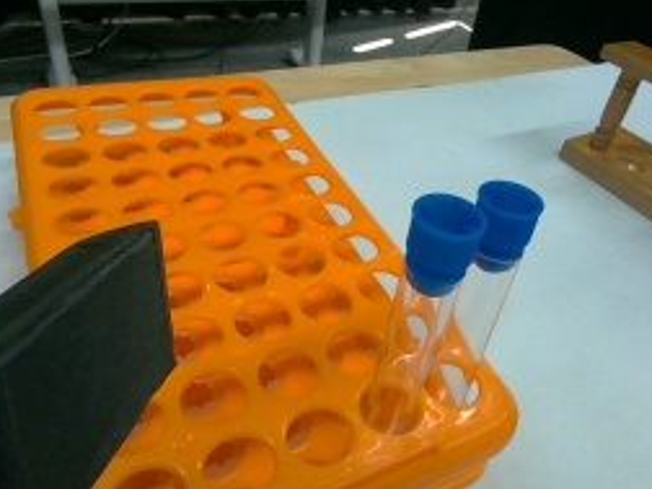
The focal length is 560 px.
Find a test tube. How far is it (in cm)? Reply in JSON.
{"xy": [448, 221], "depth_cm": 12.5}
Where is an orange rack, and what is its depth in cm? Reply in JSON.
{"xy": [252, 454], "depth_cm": 15.0}
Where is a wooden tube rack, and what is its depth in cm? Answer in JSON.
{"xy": [624, 164], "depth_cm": 38.8}
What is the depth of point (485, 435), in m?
0.17
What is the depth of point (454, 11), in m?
2.71
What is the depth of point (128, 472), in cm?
13.8
